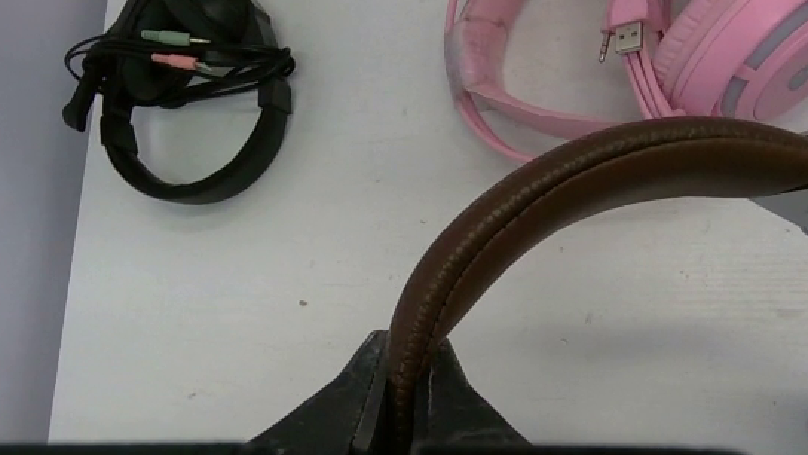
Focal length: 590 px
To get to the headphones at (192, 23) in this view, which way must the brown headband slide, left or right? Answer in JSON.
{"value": "left"}

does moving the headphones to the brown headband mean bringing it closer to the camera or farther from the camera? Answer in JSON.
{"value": "closer"}

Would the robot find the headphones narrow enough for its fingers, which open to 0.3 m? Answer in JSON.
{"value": true}

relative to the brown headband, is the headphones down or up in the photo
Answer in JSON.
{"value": "up"}

